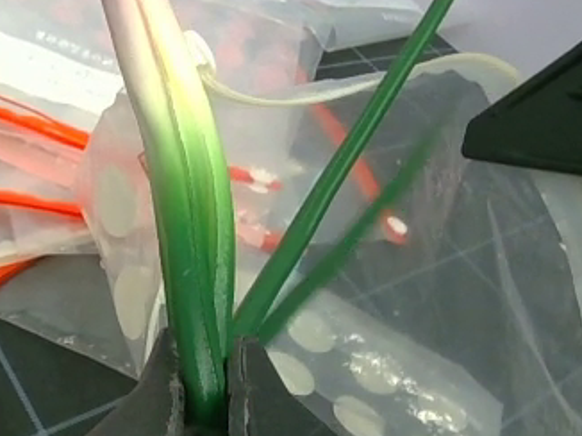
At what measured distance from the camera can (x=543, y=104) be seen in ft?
0.713

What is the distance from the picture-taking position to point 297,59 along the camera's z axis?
58.6 centimetres

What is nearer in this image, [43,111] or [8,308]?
[8,308]

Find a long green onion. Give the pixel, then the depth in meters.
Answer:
(168, 106), 0.135 meters

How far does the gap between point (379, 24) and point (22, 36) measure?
33.0cm

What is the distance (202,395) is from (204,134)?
5.1 cm

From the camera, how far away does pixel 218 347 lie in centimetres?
12.0

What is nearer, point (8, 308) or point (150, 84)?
point (150, 84)

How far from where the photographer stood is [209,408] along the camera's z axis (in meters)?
0.113

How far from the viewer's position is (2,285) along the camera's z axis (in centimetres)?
34.4

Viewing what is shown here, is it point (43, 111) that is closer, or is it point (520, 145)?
point (520, 145)

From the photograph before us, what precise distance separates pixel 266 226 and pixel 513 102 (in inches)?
8.65

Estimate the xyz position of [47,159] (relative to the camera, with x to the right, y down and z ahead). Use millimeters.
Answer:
(-144, -34, 408)

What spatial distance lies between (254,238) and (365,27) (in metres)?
0.317

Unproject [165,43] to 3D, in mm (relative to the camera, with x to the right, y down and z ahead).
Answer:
(-25, -34, 138)

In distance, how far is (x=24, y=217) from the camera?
36.8 centimetres

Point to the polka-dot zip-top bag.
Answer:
(374, 365)

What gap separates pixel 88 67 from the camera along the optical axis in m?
0.484

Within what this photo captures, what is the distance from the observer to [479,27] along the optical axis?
0.791m
